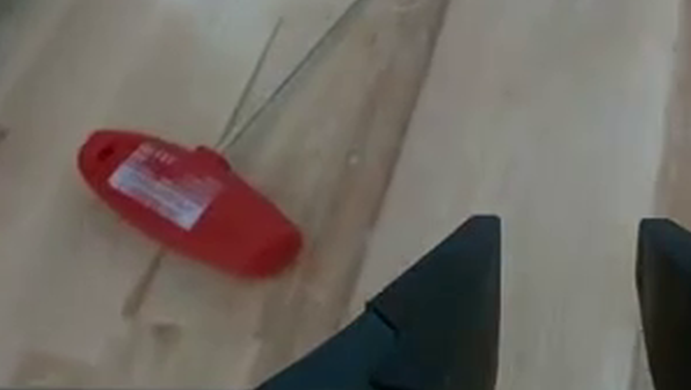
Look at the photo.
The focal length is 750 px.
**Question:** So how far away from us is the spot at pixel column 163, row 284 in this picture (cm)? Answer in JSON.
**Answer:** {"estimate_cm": 21.3}

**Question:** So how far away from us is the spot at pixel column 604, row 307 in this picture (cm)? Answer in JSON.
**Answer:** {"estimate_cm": 16.1}

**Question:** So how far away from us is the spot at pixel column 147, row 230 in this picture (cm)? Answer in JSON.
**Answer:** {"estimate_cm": 20.8}

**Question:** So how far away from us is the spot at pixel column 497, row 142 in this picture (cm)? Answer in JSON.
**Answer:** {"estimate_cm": 19.2}

